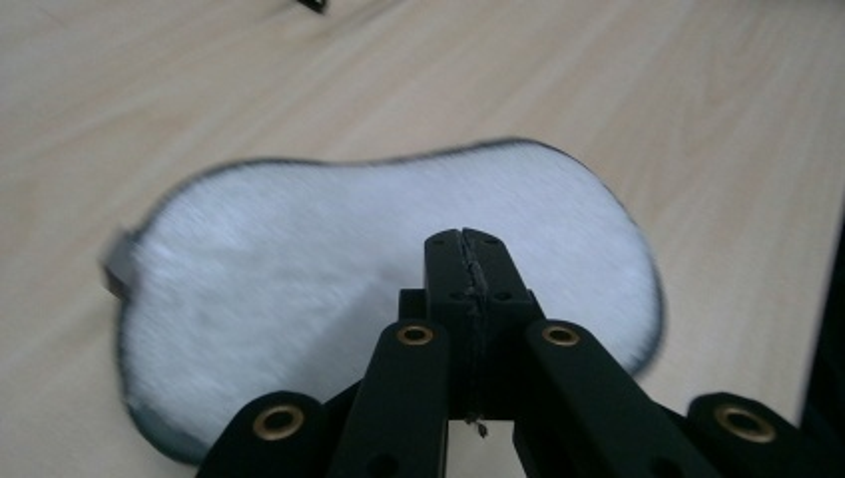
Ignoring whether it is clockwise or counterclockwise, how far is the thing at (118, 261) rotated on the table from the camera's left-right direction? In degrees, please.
Around 71°.

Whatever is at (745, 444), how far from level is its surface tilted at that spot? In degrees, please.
Around 48°.

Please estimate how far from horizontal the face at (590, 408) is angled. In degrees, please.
Around 46°.

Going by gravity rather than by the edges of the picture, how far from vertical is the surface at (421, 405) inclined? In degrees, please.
Around 46°.

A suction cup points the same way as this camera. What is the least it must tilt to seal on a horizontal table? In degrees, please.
Around 30°.

